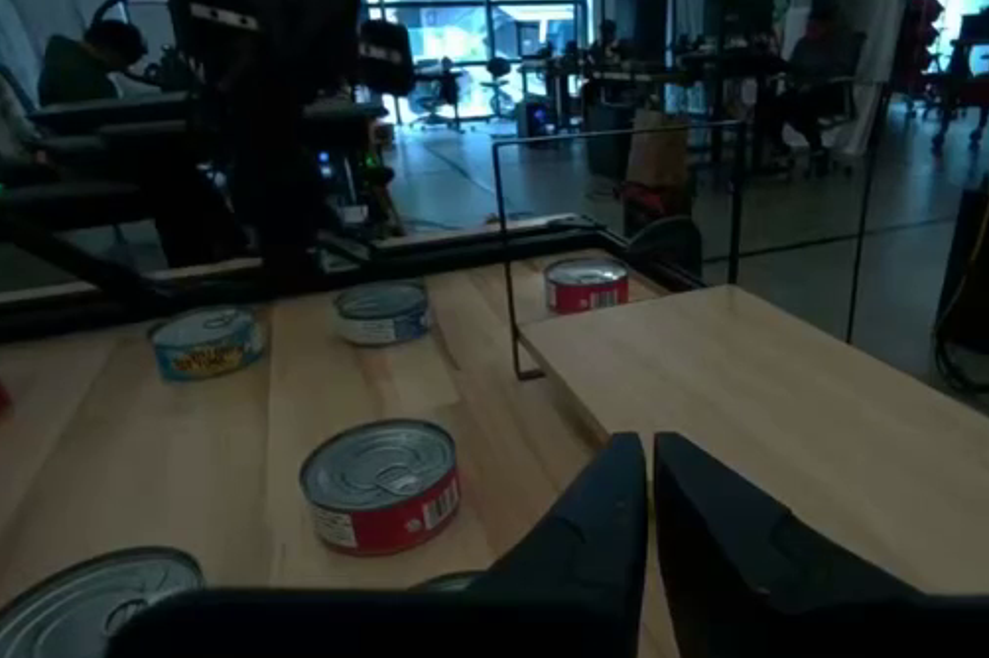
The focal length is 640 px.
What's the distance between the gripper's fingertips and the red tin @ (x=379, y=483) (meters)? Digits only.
0.268

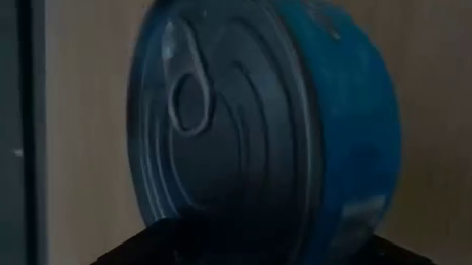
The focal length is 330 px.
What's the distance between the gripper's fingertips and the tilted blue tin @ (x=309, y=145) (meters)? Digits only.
0.049

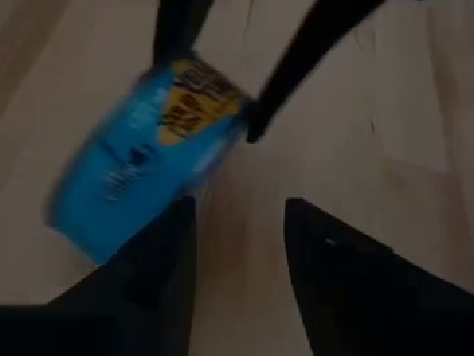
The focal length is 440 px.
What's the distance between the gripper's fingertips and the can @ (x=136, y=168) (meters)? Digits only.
0.034

